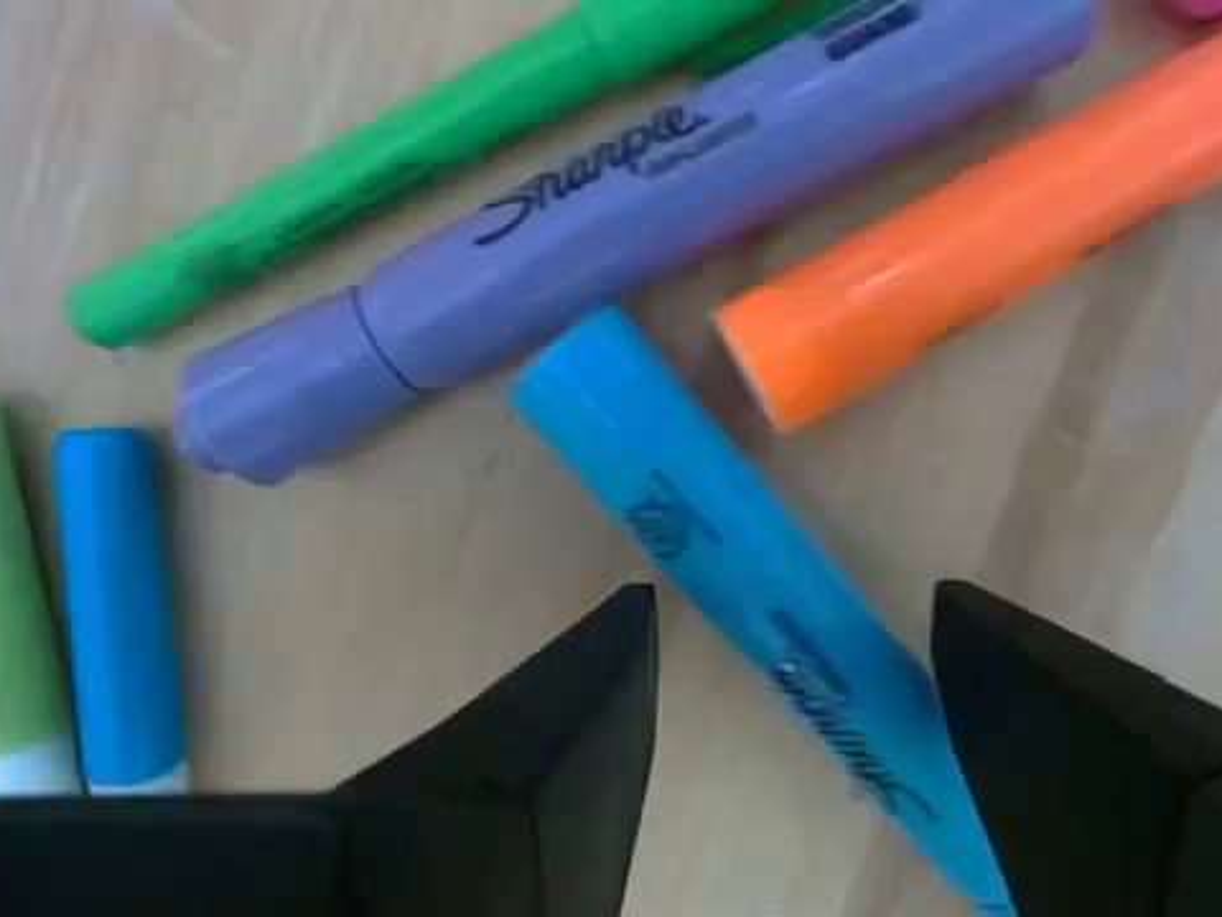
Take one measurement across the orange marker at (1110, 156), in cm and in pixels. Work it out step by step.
Physical span ≈ 1.5 cm
Endpoints: (1083, 107), (1145, 218)
Span in pixels = √((1145 − 1083)² + (218 − 107)²) = 127 px
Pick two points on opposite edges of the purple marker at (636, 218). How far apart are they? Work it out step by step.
Physical span ≈ 1.7 cm
Endpoints: (597, 144), (666, 274)
Span in pixels = √((666 − 597)² + (274 − 144)²) = 147 px
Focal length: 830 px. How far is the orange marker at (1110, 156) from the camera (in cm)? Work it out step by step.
Depth = focal length × physical span ÷ span in pixels = 830 × 1.5 ÷ 127 = 9.8 cm
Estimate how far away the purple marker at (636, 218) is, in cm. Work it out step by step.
Depth = focal length × physical span ÷ span in pixels = 830 × 1.7 ÷ 147 = 9.6 cm
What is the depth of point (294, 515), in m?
0.113
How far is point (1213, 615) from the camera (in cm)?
11.8
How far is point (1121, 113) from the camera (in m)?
0.095
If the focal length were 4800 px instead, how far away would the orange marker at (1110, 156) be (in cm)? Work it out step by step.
Depth = focal length × physical span ÷ span in pixels = 4800 × 1.5 ÷ 127 = 56.7 cm
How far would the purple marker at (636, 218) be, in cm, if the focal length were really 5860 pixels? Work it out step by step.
Depth = focal length × physical span ÷ span in pixels = 5860 × 1.7 ÷ 147 = 67.8 cm
